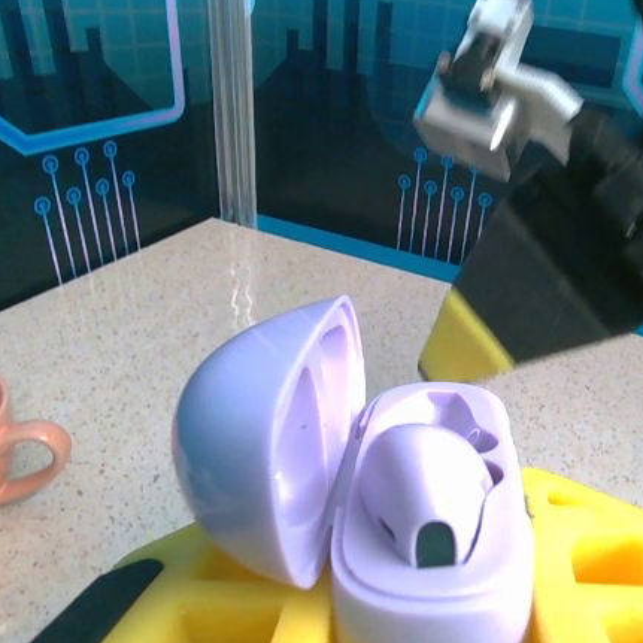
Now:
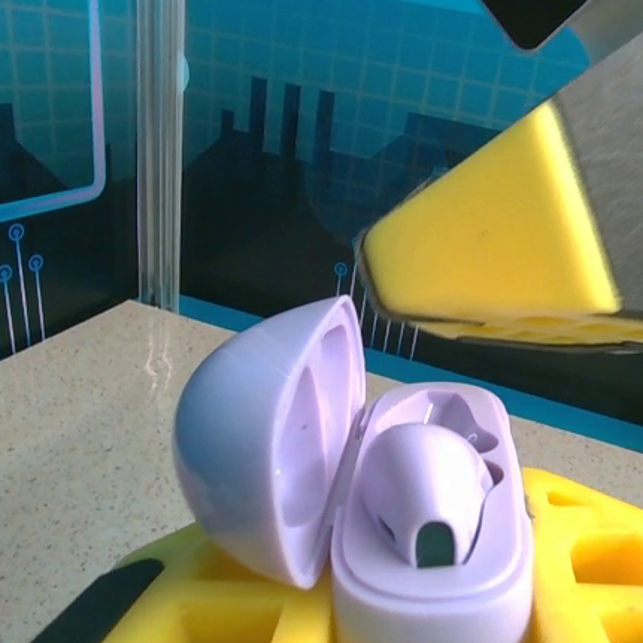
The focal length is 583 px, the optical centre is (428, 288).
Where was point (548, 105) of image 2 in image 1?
moved
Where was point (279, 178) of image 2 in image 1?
[343, 94]
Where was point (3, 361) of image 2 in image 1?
[107, 266]
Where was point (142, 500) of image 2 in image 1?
hidden
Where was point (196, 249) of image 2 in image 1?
[270, 170]
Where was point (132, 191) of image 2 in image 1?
[209, 114]
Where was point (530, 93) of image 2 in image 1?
out of view
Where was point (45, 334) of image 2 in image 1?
[140, 244]
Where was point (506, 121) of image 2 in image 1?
[564, 17]
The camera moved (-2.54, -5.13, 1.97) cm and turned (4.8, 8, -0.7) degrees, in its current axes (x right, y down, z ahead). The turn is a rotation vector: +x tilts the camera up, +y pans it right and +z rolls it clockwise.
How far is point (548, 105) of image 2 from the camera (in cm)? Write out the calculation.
In image 1: it moved, so can't triangulate
Depth ≈ 8.9 cm
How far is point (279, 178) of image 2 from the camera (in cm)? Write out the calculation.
In image 1: (343, 94)
Lens distortion: small
With the camera's turn undone = (343, 94) rotated by (-4.8, -8, 0.7) degrees = (263, 140)
Parallax in y = 140 - 178 = -38 px
Pixels from centre = 140 - 288 = -148 px
Depth = (focal length × move down - pixels from centre × move ahead) / parallax = (583 × (-5.13) - (-148) × 1.97) / (-38) = (-2990.79 - (-291.56)) / (-38) = -2699.23 / (-38) = 71.0 cm
